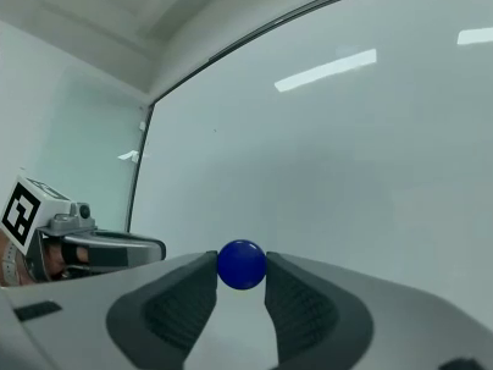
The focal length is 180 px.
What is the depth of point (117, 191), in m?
1.47
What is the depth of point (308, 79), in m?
0.31
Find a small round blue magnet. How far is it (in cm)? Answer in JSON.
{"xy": [241, 264], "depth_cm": 9.2}
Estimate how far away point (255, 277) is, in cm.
8.5
